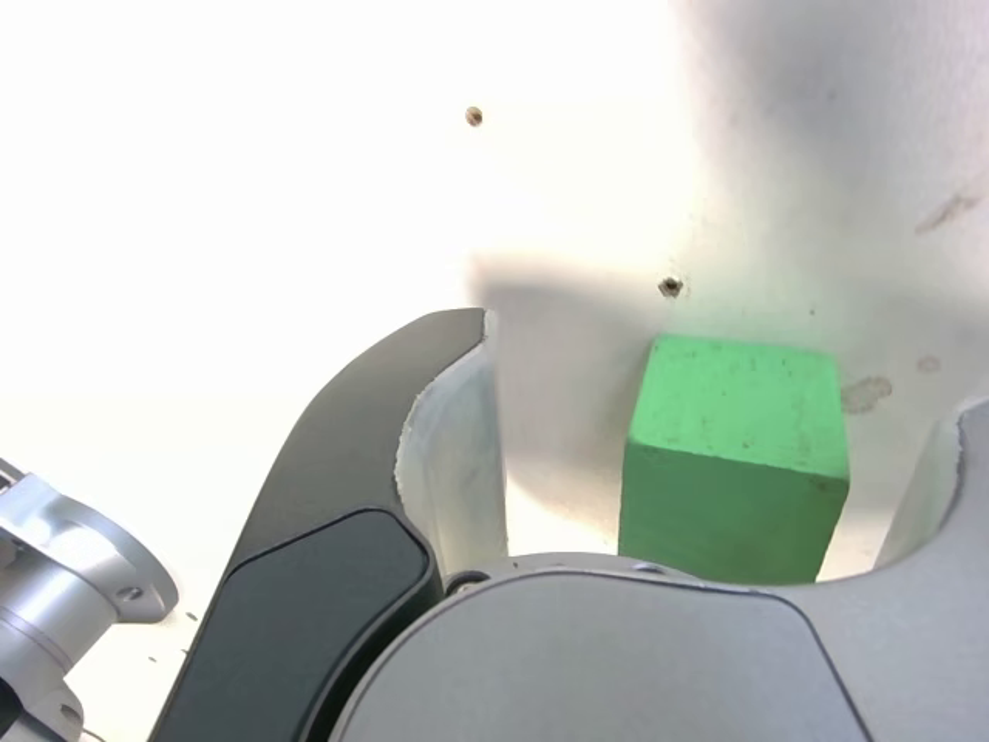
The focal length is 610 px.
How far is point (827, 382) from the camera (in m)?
0.125
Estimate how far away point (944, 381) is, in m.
0.128
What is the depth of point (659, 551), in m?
0.126
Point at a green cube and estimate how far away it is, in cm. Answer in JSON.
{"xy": [736, 452], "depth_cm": 11.0}
